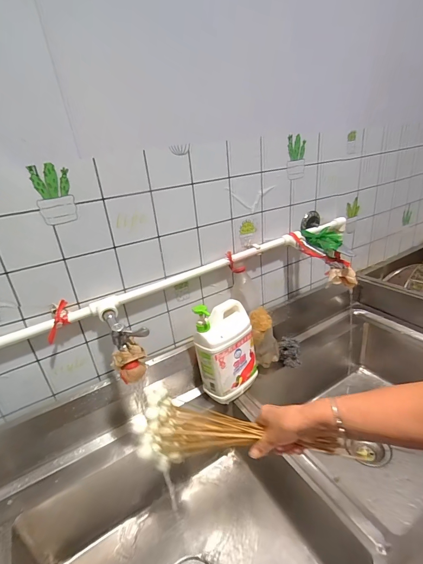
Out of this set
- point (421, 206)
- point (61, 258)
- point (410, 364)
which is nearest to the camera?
point (61, 258)

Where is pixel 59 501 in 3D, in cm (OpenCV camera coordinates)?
(-31.1, 45.0, 62.6)

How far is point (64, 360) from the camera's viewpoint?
2.324ft

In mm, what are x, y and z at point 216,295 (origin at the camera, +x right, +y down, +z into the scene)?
(13, 36, 838)

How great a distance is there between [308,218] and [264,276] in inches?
8.61

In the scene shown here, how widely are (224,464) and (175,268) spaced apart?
55.0 cm

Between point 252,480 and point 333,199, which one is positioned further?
point 333,199

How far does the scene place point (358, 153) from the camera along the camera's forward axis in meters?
0.98

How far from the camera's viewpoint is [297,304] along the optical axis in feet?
3.28

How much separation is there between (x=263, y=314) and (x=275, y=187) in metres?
0.34

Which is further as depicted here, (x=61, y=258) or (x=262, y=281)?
(x=262, y=281)

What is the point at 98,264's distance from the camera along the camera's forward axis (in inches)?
25.42

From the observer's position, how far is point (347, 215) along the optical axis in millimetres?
1011

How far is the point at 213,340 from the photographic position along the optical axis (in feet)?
2.27

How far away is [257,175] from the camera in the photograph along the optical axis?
0.77 m

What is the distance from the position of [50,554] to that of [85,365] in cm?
39.9

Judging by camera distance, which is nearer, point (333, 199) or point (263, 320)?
point (263, 320)

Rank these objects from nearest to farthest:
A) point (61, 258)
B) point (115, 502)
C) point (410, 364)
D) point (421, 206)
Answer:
1. point (61, 258)
2. point (115, 502)
3. point (410, 364)
4. point (421, 206)

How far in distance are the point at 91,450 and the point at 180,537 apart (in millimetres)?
291

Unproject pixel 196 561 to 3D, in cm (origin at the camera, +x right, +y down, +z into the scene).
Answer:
(-3.2, 60.3, 66.1)

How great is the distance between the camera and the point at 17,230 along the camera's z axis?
1.809 feet

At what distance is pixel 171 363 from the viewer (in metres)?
0.79

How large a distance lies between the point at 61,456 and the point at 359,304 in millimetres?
1025
